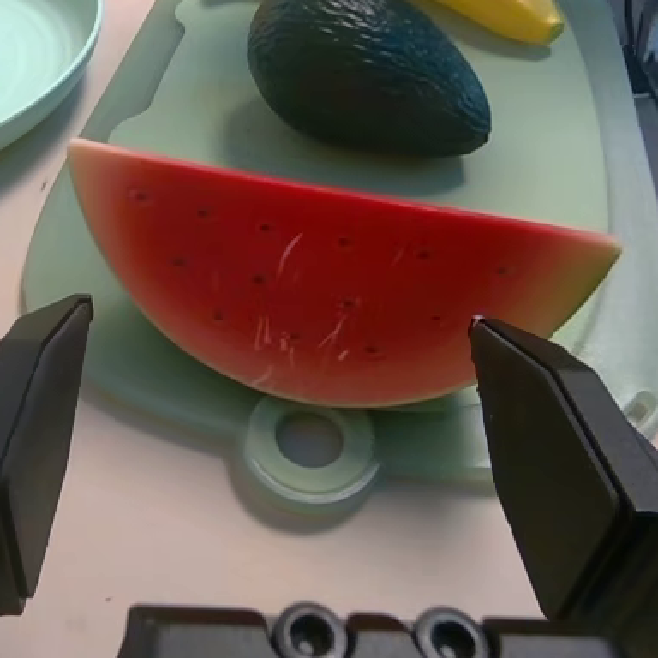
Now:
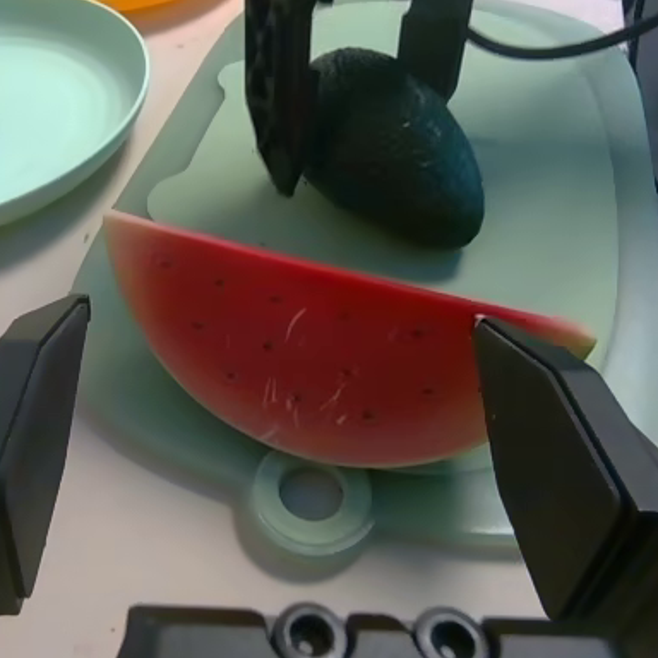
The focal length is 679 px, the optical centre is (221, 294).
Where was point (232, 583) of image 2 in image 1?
[229, 543]
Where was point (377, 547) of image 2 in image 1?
[383, 491]
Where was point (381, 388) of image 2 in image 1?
[386, 318]
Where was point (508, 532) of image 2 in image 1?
hidden
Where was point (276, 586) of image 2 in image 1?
[277, 541]
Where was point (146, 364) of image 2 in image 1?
[119, 314]
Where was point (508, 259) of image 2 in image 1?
[493, 189]
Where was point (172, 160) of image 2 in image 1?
[131, 100]
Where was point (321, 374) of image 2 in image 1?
[319, 308]
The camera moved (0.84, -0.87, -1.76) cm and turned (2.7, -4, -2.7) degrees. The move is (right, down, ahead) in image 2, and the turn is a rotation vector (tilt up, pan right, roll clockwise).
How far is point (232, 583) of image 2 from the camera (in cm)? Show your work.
Match in image 1: (229, 543)
Lens distortion: small
Corrected for the turn = (229, 543) rotated by (-2.7, 4, 2.7) degrees = (264, 582)
Parallax in x = 264 - 232 = 32 px
Pixels from centre = 264 - 221 = 43 px
Depth = (focal length × move right - pixels from centre × move ahead) / parallax = (679 × 0.84 - 43 × (-1.76)) / 32 = (570.36 - (-75.68)) / 32 = 646.04 / 32 = 20.2 cm
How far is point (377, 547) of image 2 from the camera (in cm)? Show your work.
Match in image 1: (383, 491)
Lens distortion: small
Corrected for the turn = (383, 491) rotated by (-2.7, 4, 2.7) degrees = (426, 539)
Parallax in x = 426 - 377 = 49 px
Pixels from centre = 426 - 221 = 205 px
Depth = (focal length × move right - pixels from centre × move ahead) / parallax = (679 × 0.84 - 205 × (-1.76)) / 49 = (570.36 - (-360.8)) / 49 = 931.16 / 49 = 19.0 cm
